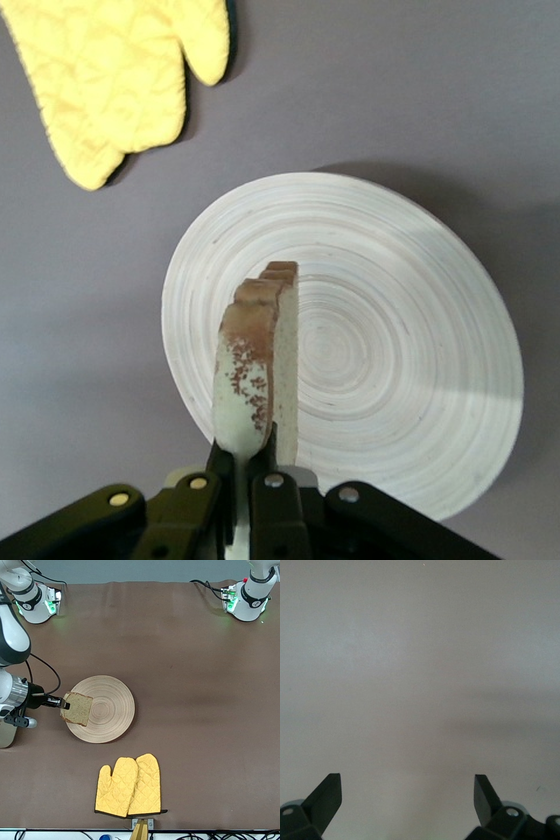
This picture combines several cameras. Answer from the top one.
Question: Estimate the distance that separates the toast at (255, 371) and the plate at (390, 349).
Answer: 23.0 cm

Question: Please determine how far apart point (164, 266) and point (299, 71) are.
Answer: 22.7 cm

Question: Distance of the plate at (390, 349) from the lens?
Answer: 34.1 cm

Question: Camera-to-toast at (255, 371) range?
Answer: 13.2 cm

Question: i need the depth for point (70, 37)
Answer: 39.5 cm

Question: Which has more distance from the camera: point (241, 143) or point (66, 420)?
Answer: point (66, 420)

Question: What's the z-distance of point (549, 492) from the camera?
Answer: 34.0 cm

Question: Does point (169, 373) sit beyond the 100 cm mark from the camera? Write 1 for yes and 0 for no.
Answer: 0

